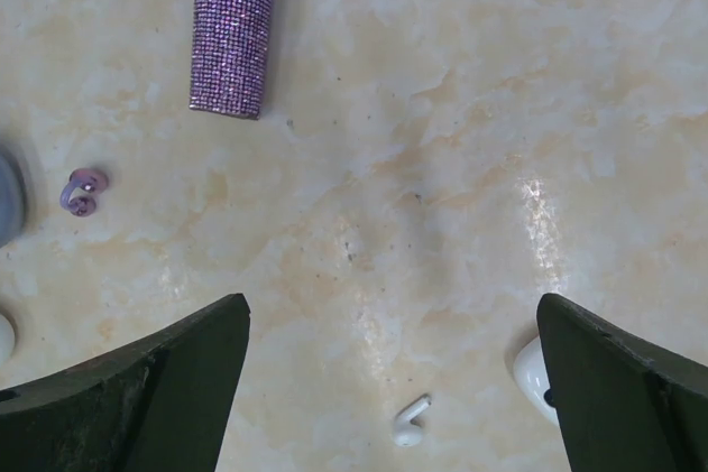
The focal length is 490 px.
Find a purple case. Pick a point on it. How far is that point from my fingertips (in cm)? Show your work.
Where the fingertips would meet: pixel (392, 303), depth ≈ 14.9 cm
Purple case: pixel (221, 19), depth ≈ 24.3 cm
Forward = object depth - fingertip depth = 24.3 - 14.9 = 9.4 cm
Right of the fingertips ≈ -8.9 cm
Down from the fingertips ≈ -13.0 cm
Distance = sqrt(forward^2 + right^2 + down^2) = sqrt(9.4^2 + (-8.9)^2 + (-13.0)^2) = 18.3 cm
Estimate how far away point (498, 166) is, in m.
0.275
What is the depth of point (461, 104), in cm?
27.2
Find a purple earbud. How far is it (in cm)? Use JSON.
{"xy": [85, 179], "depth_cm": 27.4}
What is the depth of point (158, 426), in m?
0.093
